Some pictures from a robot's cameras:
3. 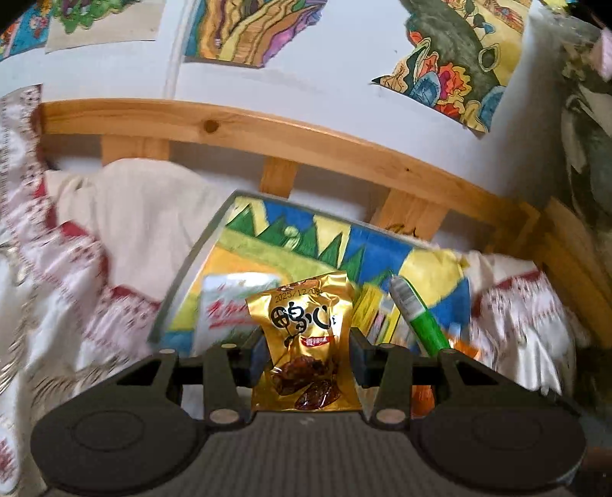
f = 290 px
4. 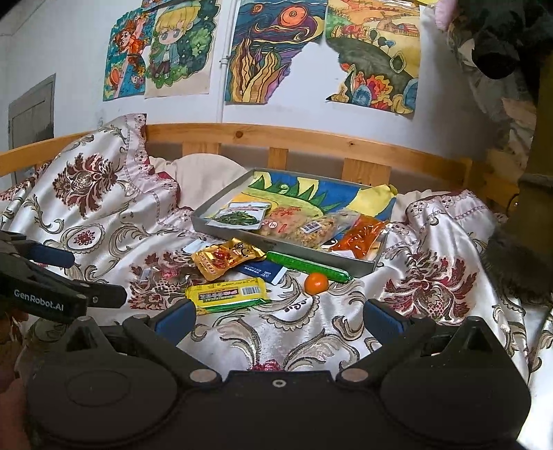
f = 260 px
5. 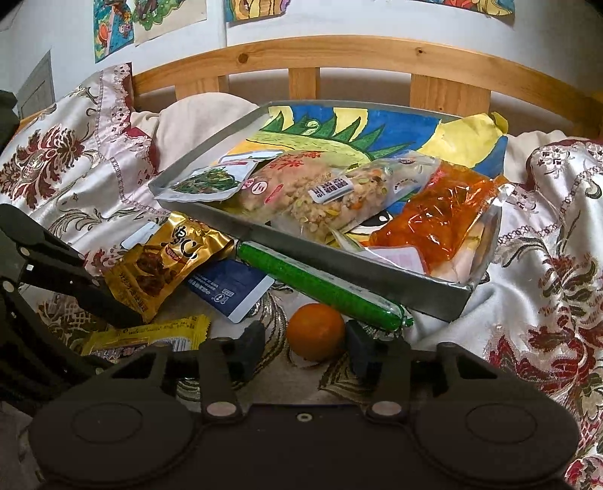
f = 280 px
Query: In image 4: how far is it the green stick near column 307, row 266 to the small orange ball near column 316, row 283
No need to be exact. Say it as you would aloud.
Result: four centimetres
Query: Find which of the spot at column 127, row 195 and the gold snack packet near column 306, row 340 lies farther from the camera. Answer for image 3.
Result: the spot at column 127, row 195
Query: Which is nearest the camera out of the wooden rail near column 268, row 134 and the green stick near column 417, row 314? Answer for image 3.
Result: the green stick
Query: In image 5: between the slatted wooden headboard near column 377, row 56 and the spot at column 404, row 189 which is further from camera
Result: the slatted wooden headboard near column 377, row 56
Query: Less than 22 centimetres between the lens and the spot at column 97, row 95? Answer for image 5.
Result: no
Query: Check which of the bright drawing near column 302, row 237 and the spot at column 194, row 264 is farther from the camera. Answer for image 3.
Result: the bright drawing near column 302, row 237
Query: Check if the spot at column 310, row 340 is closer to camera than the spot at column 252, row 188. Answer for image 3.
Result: yes
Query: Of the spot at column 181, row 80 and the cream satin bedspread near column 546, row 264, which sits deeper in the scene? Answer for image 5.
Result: the spot at column 181, row 80
